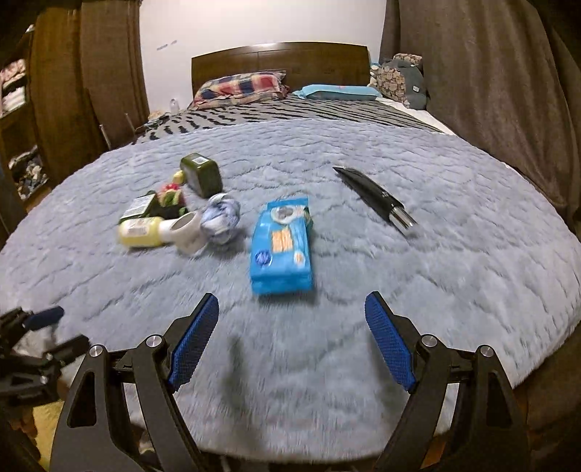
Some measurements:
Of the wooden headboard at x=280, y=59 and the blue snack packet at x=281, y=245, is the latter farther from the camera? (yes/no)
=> No
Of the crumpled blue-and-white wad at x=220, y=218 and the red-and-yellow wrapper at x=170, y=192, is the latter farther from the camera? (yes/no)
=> Yes
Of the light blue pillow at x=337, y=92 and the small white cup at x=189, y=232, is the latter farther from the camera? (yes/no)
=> No
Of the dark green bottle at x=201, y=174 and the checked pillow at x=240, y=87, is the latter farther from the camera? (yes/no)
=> Yes
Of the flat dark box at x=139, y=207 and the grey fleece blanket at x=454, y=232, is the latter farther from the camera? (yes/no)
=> No
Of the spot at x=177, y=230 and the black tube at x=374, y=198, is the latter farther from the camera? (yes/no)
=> Yes
